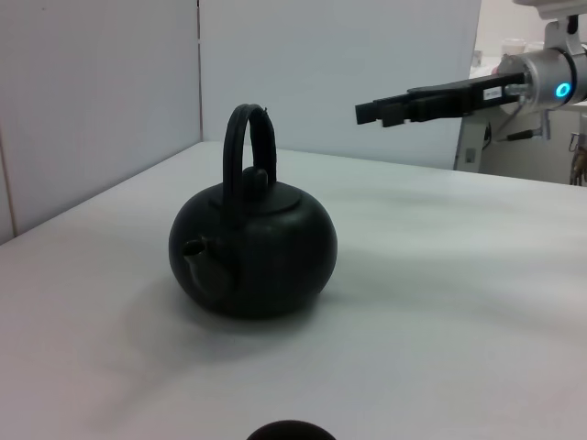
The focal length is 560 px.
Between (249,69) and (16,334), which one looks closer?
(16,334)

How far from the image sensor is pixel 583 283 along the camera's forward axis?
50.4 cm

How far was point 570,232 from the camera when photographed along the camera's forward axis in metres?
0.609

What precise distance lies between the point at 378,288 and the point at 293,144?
0.432 meters

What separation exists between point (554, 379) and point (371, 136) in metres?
0.511

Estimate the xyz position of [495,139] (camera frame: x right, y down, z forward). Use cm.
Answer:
(67.8, -26.8, 182.9)

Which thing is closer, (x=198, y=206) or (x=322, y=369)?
(x=322, y=369)

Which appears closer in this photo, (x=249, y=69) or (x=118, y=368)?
(x=118, y=368)

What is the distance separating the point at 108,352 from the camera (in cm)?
39.0

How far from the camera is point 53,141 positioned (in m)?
0.584

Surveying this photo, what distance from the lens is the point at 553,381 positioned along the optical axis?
377 millimetres

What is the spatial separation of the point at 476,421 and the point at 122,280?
0.300 metres

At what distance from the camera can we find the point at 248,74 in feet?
2.762

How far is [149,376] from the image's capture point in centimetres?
36.7

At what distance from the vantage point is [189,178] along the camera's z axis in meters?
0.735

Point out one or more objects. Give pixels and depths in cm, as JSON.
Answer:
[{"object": "teapot", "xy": [252, 248], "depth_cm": 39.0}]

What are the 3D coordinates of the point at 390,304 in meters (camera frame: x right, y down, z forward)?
(0.084, 0.068, 0.458)

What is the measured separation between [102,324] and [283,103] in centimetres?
51.4
